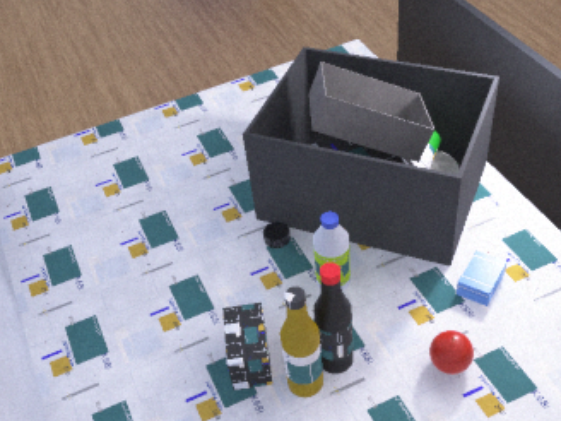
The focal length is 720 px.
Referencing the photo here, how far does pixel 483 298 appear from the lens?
1.260m

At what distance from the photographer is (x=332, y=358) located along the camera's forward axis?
1.167 metres

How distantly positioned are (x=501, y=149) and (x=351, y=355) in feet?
2.494

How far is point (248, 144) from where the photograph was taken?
133.6 centimetres

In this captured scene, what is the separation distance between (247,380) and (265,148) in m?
0.420

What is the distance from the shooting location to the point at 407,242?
134.3 cm

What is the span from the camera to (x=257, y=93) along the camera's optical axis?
1791mm

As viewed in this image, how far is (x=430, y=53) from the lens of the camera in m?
1.862

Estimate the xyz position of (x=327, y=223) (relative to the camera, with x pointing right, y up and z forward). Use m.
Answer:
(0.080, -0.022, 1.221)

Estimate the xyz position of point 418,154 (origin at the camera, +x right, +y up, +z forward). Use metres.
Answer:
(0.253, 0.101, 1.329)

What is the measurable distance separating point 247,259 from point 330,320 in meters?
0.341

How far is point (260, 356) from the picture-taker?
1143 mm

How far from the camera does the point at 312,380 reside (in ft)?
3.744

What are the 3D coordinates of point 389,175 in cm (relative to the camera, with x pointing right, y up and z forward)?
(18.8, 6.0, 124.8)

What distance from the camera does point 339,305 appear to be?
1091 millimetres
